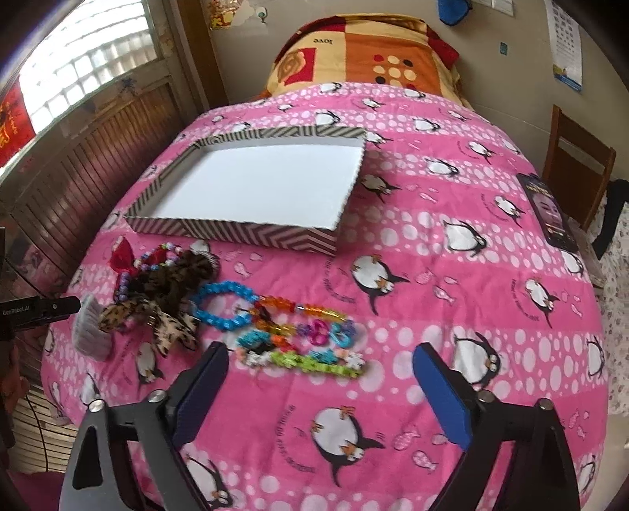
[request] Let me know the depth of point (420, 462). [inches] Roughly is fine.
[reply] 5
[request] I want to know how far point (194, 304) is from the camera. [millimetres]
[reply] 208
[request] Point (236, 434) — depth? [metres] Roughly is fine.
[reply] 0.15
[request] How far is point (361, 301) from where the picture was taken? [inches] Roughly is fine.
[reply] 8
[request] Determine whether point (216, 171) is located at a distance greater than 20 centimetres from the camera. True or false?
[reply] True.
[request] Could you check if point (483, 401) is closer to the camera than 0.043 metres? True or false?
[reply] False.
